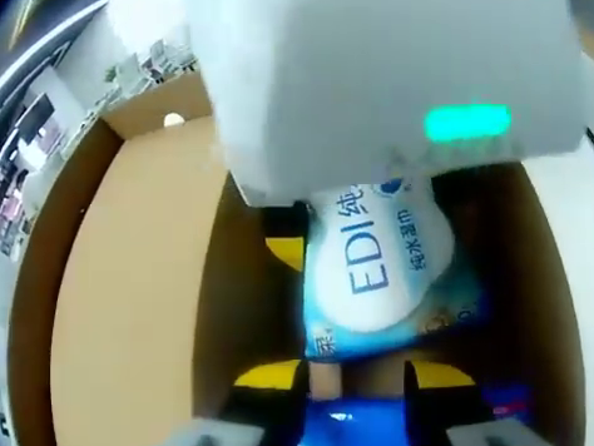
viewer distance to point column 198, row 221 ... 13.3 centimeters
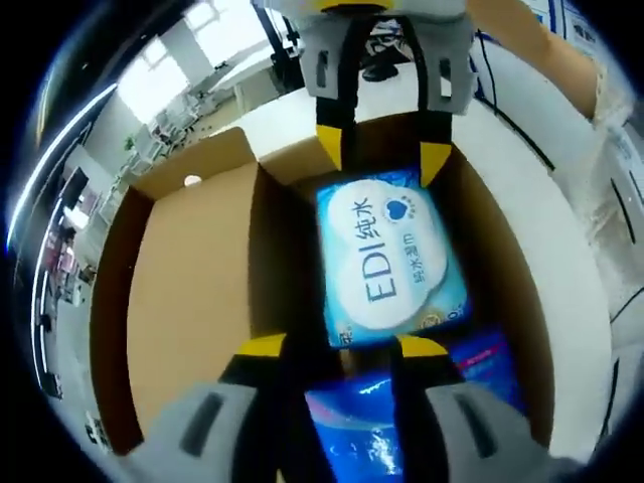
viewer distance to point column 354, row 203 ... 15.4 centimeters
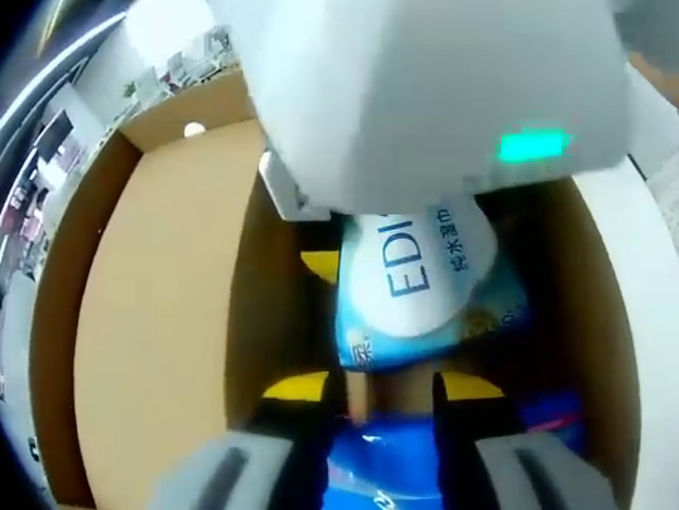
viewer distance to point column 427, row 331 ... 10.4 centimeters
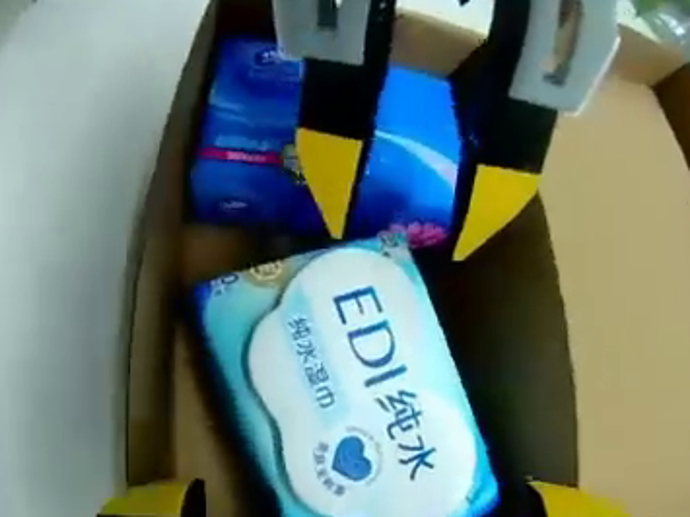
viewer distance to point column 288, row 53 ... 10.1 centimeters
